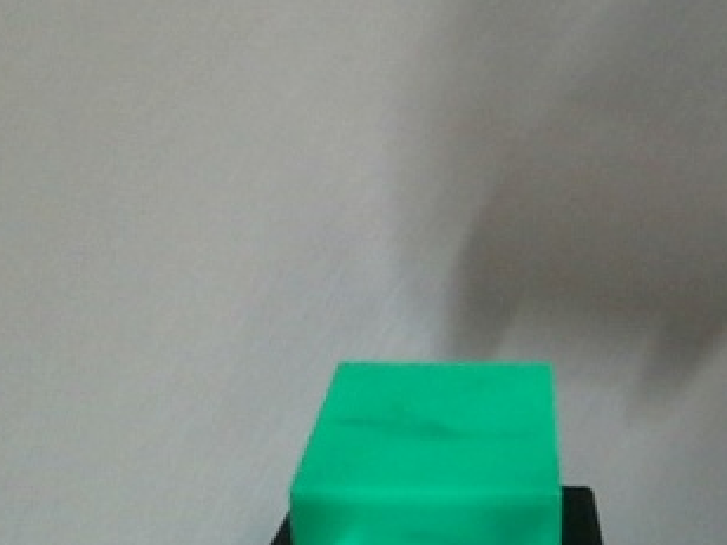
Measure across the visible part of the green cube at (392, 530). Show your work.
Real span ≈ 3.4 cm
Edges: (291, 530), (560, 530)
Span in the image = 560 - 291 = 269 px
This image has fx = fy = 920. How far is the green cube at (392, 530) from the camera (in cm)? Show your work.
Depth = focal length * real span / span in the image = 920 * 3.4 / 269 = 11.6 cm
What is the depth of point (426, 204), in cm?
19.3
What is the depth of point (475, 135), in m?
0.19
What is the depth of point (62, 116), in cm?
20.6
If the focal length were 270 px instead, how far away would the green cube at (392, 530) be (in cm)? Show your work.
Depth = focal length * real span / span in the image = 270 * 3.4 / 269 = 3.4 cm
